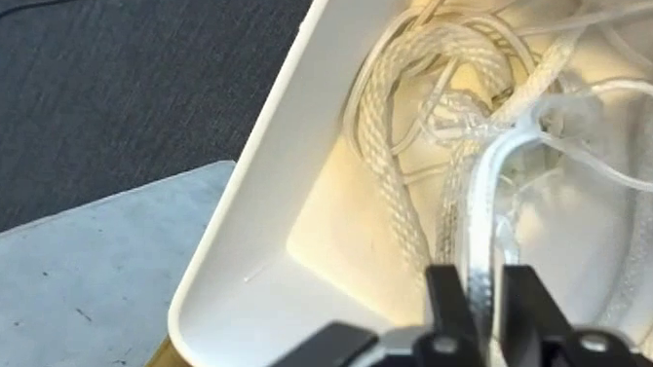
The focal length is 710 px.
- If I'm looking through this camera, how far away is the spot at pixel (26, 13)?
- It's 140.8 cm away.
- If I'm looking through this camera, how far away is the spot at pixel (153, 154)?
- It's 138.3 cm away.
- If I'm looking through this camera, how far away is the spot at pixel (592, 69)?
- It's 43.8 cm away.
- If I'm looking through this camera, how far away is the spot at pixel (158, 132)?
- It's 137.3 cm away.
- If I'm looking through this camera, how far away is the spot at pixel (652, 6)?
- It's 42.1 cm away.
